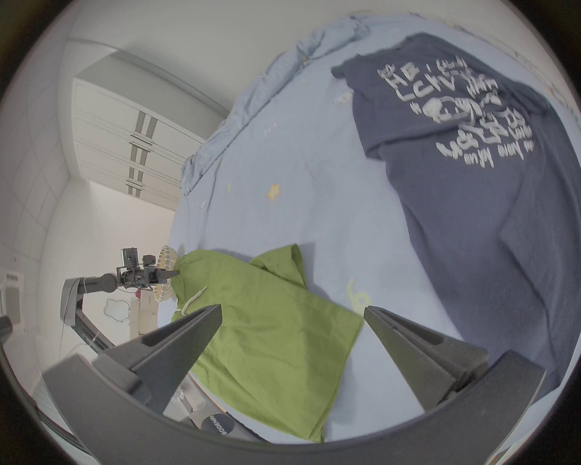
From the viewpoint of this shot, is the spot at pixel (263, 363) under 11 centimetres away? No.
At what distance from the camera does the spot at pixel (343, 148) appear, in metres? 0.204
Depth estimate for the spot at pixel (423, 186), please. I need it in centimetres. 11.1
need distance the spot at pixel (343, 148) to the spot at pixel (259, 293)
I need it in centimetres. 24.1
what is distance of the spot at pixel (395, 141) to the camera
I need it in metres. 0.141
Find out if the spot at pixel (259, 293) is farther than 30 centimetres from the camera No.
